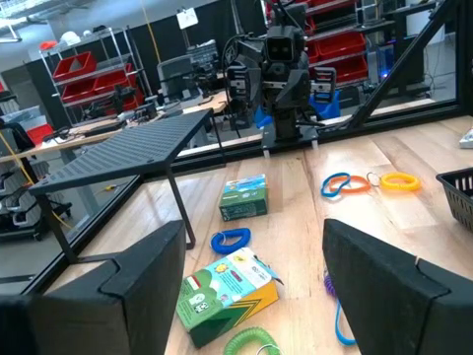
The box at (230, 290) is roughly 10.0 cm across.
